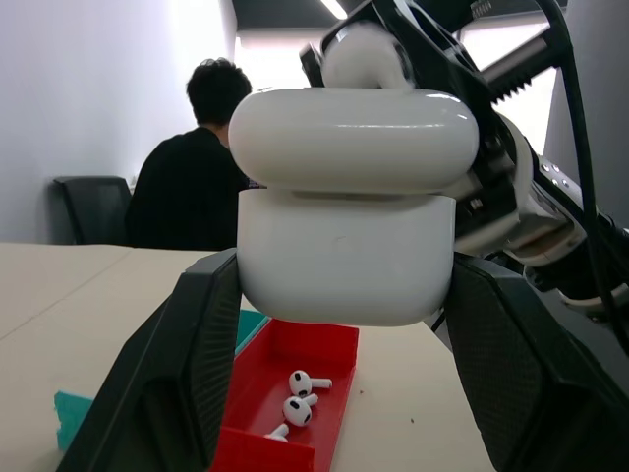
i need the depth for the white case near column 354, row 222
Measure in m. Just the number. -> 0.084
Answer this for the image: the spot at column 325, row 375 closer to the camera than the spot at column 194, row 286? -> No.
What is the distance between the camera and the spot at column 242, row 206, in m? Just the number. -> 0.095
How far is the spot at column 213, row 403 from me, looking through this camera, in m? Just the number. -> 0.071
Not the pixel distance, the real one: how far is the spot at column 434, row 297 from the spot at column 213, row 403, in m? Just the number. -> 0.051
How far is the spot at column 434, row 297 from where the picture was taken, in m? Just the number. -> 0.086
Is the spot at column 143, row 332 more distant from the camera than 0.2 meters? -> No.
